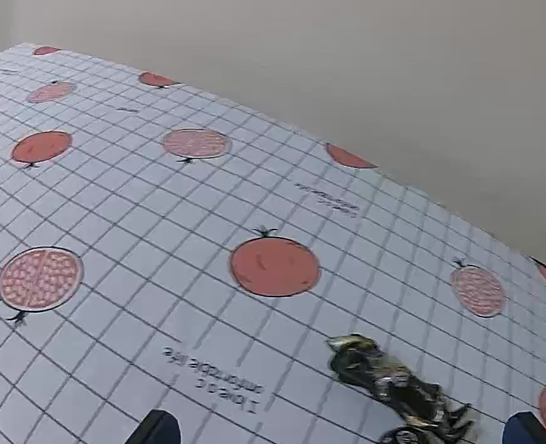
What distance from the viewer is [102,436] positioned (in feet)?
0.577

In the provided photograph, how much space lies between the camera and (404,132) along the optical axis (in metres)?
0.476

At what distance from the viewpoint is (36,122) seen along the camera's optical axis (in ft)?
1.274

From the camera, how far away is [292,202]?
14.06 inches

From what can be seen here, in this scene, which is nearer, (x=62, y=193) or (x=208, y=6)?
(x=62, y=193)

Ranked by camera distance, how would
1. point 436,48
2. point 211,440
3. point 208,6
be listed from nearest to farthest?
point 211,440
point 436,48
point 208,6

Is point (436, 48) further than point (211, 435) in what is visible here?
Yes

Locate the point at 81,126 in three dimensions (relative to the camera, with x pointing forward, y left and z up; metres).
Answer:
(0.391, 0.219, 0.118)

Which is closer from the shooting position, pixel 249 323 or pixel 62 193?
pixel 249 323

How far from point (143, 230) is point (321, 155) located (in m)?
0.220

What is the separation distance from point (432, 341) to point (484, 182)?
283 mm

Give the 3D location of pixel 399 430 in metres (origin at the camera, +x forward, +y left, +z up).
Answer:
(0.197, -0.075, -0.125)

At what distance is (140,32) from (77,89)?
0.573ft

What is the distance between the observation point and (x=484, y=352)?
0.273 m

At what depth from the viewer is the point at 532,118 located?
381 millimetres

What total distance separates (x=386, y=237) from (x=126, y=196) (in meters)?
0.241

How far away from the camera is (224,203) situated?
33.8 centimetres

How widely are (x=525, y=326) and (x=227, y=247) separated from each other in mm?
293

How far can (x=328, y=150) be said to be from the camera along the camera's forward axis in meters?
0.441

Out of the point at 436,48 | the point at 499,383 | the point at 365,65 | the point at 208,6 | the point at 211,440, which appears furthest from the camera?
the point at 208,6

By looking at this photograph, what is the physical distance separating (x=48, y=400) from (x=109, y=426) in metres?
0.043

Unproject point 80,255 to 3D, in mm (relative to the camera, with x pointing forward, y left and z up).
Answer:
(266, 147, -18)

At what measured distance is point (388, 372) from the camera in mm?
211
